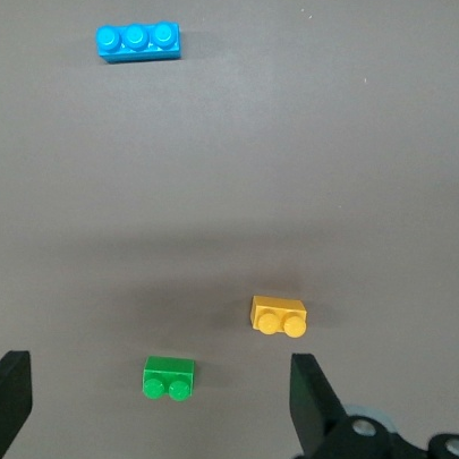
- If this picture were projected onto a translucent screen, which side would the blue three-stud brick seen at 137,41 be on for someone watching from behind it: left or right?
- Right.
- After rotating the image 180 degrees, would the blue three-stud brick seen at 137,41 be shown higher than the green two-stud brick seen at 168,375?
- No.
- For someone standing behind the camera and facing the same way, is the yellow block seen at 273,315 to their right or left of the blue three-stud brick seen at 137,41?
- Right.
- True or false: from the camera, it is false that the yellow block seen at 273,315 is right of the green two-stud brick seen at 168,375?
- False.
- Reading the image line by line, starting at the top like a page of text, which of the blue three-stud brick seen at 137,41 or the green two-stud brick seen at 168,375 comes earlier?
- The blue three-stud brick.
